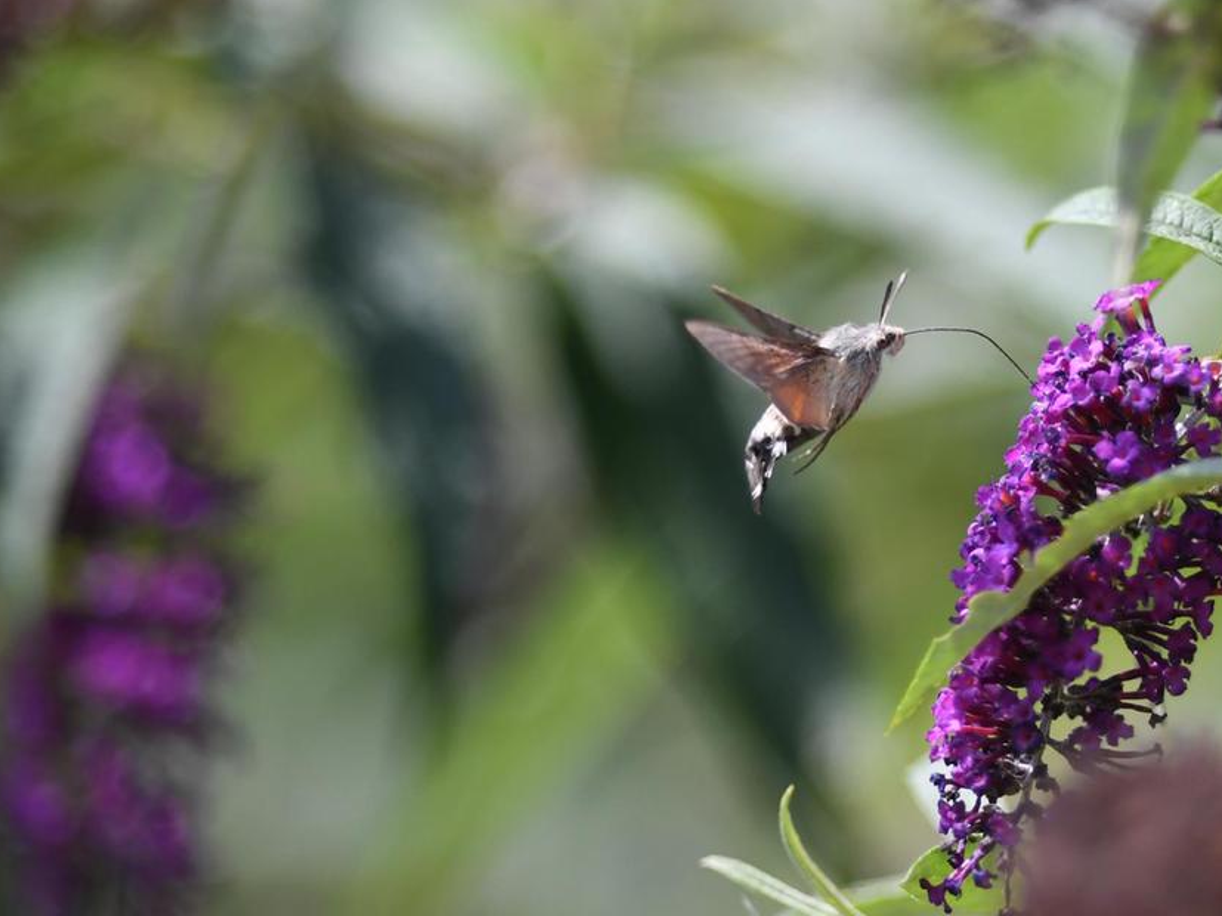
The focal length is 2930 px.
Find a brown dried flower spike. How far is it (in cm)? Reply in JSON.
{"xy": [1209, 848], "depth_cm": 35.6}
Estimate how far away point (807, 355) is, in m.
0.521
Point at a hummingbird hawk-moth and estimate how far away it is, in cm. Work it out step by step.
Position in the image: (803, 376)
Edges: (742, 449), (970, 328)
Span in pixels = √((970 - 742)² + (449 - 328)²) = 258 px
Physical span ≈ 4.6 cm
Distance from the camera = focal length × physical span / span in pixels = 2930 × 4.6 / 258 = 52.2 cm
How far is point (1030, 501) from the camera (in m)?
0.409
